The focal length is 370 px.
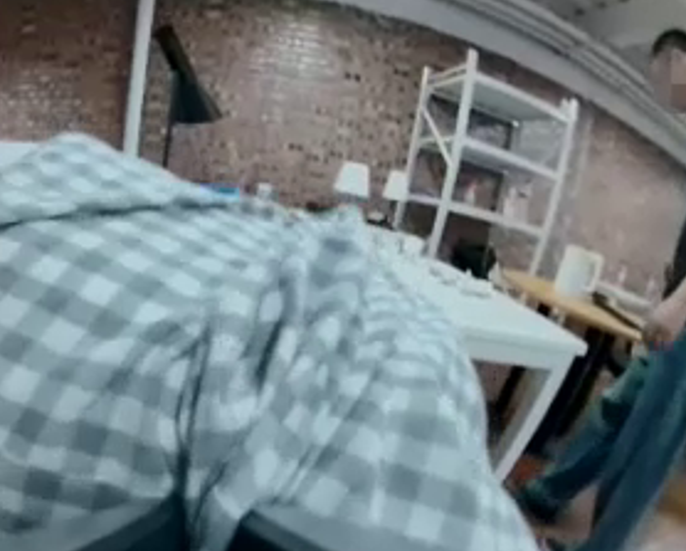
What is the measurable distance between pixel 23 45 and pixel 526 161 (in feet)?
12.680

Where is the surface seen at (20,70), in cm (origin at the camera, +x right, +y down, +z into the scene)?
(-235.0, -177.6, 205.3)

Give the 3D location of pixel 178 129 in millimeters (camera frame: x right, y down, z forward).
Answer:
(-1164, -1144, 2568)

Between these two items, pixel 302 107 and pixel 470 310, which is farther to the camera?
pixel 302 107

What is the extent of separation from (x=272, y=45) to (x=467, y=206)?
1.799 metres

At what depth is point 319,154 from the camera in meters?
2.911

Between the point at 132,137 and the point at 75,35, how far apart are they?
1.009 m

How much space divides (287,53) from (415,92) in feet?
3.396

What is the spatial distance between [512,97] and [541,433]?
2.095 meters

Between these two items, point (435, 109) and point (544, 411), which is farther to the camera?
point (435, 109)

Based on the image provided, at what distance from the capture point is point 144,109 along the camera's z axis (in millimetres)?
2455

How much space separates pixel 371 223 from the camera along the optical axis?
2.741m

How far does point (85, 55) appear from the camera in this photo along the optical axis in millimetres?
2211

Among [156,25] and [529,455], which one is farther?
[156,25]

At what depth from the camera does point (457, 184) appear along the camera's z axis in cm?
323.7

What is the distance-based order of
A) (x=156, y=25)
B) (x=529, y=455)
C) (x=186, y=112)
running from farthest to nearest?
(x=156, y=25) → (x=529, y=455) → (x=186, y=112)

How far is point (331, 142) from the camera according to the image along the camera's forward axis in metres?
2.913

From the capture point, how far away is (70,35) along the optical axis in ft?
6.987

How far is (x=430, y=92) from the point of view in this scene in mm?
2909

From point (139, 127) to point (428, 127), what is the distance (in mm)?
2236

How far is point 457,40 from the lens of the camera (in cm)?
297.4

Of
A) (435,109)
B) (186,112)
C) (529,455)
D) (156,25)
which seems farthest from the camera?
(435,109)

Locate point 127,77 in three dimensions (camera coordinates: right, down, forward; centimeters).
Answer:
(-150.3, -157.3, 236.3)
